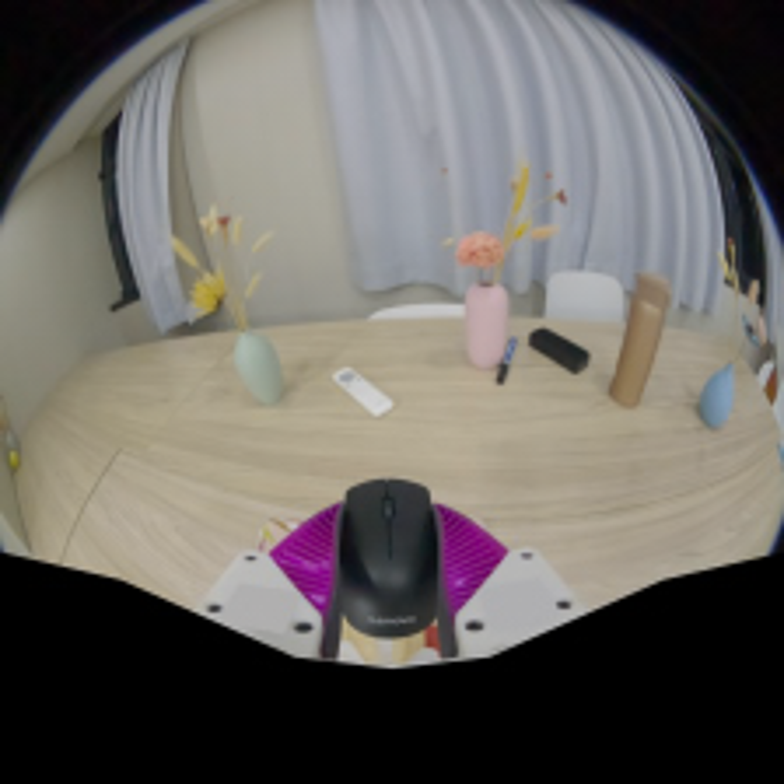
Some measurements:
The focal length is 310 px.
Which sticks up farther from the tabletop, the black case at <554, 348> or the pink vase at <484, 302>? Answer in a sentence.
Of the black case at <554, 348> and the pink vase at <484, 302>, the pink vase is taller.
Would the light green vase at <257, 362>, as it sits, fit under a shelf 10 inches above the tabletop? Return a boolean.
True
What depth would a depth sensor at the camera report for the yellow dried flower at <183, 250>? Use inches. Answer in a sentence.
From the viewpoint of this photo, the yellow dried flower at <183, 250> is 11.5 inches away.
